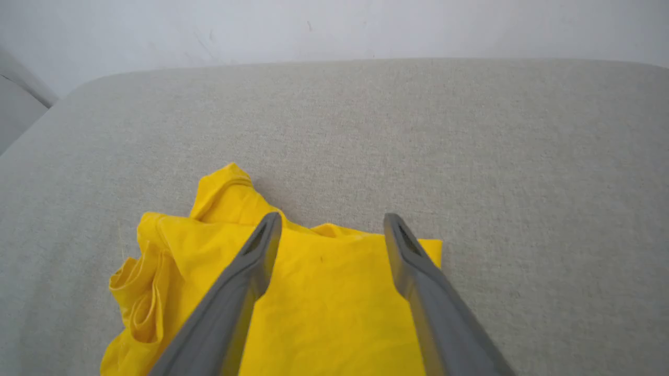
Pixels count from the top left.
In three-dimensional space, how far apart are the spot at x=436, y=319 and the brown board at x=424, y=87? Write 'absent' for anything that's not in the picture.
absent
Say the depth of the garment at x=324, y=308. Write 'absent' for anything that's not in the picture.
152 millimeters
what depth is the spot at x=464, y=126 at
264 millimeters
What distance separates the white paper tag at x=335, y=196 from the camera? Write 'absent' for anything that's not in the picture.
absent
